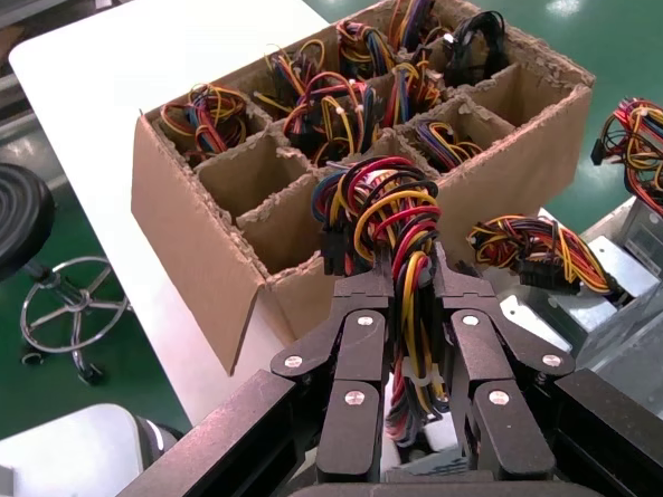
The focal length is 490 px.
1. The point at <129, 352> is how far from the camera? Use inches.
58.2
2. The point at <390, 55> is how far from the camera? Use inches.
22.3
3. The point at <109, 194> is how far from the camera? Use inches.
32.4
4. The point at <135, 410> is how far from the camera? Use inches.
54.1
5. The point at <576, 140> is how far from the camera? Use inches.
20.2
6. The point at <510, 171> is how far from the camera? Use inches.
18.5
